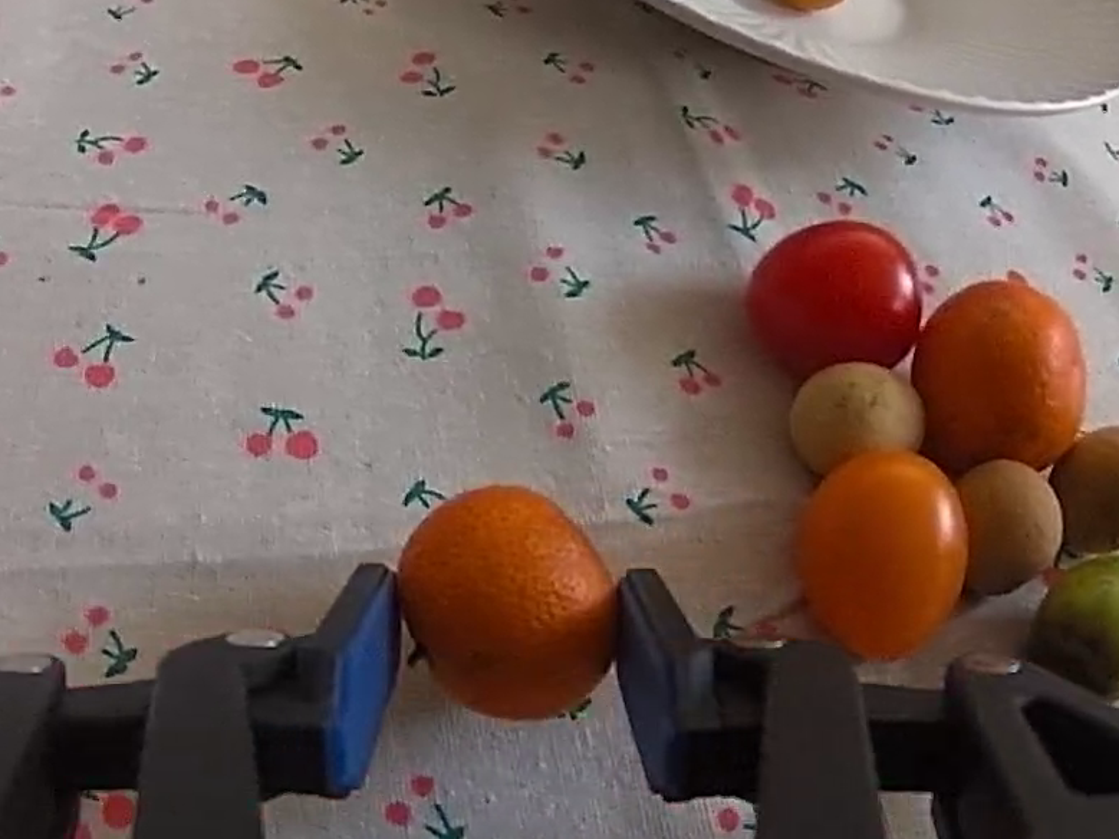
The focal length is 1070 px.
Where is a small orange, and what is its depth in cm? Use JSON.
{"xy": [510, 599], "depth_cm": 13.8}
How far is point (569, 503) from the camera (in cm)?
20.0
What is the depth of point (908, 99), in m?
0.234
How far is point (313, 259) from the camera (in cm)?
23.2
